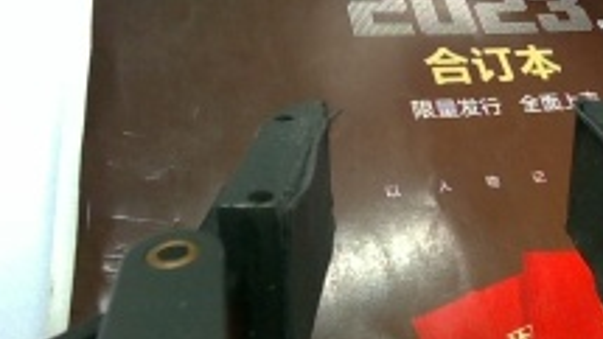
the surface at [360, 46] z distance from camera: 6.6 inches
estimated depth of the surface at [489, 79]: 6.5 inches
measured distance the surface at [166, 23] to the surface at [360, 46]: 2.0 inches
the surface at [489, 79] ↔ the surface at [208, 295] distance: 4.8 inches
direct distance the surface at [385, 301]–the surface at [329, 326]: 0.5 inches
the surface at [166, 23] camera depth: 6.5 inches
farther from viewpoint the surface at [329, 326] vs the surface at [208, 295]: the surface at [329, 326]
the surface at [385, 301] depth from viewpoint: 5.1 inches
